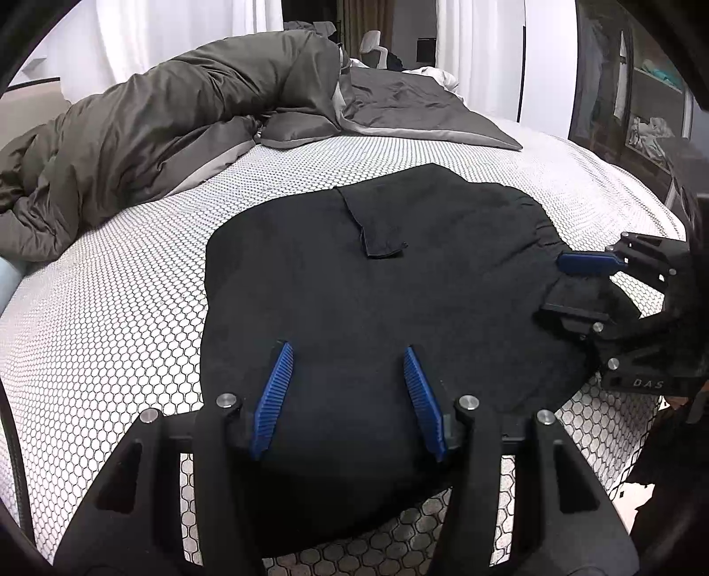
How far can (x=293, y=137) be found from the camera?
0.548 meters

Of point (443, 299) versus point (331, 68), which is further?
point (331, 68)

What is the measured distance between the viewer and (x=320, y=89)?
57.1cm

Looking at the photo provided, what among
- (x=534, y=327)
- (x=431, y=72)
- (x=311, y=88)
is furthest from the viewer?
(x=431, y=72)

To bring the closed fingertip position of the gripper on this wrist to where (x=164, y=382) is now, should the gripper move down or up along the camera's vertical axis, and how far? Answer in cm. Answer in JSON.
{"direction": "down", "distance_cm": 3.3}

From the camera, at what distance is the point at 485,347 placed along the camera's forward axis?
0.138 m

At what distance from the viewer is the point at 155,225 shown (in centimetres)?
33.2

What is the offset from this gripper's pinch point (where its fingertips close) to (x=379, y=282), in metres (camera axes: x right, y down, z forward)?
(0.020, -0.035, 0.036)

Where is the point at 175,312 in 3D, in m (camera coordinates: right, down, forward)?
(-0.146, 0.025, 0.198)

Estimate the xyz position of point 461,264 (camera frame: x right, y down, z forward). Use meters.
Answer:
(0.079, -0.013, 0.177)

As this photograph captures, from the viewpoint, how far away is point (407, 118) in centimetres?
62.0

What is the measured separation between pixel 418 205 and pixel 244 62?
24.04 inches

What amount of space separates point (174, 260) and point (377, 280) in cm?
23.2

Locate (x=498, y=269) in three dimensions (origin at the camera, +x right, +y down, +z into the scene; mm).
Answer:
(108, -9, 174)

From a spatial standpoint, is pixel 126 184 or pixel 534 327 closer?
pixel 534 327

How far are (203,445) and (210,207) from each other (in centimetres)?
38.6

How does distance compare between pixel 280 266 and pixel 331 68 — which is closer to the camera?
pixel 280 266

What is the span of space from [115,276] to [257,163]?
364 mm

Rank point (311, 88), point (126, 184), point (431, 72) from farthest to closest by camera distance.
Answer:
1. point (431, 72)
2. point (311, 88)
3. point (126, 184)

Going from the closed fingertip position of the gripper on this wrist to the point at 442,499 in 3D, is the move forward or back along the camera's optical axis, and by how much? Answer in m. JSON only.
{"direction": "back", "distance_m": 0.035}

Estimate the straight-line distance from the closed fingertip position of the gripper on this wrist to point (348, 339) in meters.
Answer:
0.010

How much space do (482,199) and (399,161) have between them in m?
0.276

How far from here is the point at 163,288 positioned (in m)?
0.223

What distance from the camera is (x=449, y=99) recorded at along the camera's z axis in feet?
2.798

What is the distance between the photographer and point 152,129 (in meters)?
0.367

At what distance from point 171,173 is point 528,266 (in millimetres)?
577

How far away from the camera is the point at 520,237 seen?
194 mm
